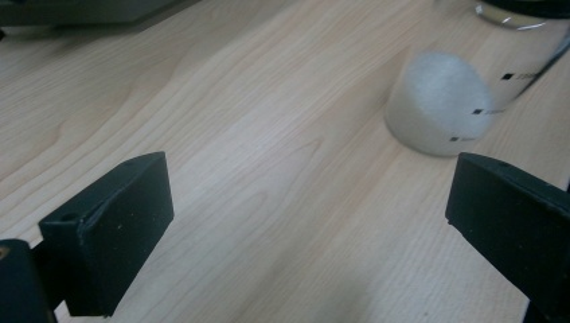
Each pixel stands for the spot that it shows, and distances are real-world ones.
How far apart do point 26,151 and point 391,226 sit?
243mm

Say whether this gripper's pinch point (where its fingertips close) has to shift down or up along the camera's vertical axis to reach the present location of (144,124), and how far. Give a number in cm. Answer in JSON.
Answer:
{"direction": "up", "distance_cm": 3.3}

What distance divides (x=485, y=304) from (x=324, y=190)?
0.105m

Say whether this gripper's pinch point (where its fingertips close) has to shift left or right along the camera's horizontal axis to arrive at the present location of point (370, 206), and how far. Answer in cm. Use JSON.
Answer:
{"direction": "right", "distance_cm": 4.4}

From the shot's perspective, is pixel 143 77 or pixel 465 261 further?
pixel 143 77

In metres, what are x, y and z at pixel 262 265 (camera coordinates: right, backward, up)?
(-0.011, -0.159, -0.057)

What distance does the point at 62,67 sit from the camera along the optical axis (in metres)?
0.245

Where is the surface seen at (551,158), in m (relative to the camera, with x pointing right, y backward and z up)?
(0.188, -0.203, 0.002)

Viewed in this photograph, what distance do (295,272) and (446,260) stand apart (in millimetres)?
88

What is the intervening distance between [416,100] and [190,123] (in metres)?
0.158

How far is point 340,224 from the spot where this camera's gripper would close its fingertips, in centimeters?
7.4

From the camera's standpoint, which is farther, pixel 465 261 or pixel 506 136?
pixel 506 136

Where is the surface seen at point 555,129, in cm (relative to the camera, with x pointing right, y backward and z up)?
(20.5, -21.8, 2.3)

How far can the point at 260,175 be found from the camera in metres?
0.191

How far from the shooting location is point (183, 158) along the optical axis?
19.7 cm

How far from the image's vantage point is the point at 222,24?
0.952 feet

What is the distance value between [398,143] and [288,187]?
0.090 metres

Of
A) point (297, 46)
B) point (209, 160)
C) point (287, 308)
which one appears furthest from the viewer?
point (297, 46)

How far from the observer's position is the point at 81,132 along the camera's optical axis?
0.206 m

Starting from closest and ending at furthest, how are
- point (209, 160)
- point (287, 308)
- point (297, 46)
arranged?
point (287, 308), point (209, 160), point (297, 46)

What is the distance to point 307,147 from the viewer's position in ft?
0.675

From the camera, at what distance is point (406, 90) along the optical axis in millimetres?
193

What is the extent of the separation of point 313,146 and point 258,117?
0.156 ft

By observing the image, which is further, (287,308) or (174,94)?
(174,94)

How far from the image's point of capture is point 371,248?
168 mm

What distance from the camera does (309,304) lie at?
0.492ft

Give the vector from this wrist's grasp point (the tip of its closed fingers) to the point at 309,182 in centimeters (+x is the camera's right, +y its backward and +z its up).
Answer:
(0.6, -7.7, -0.7)
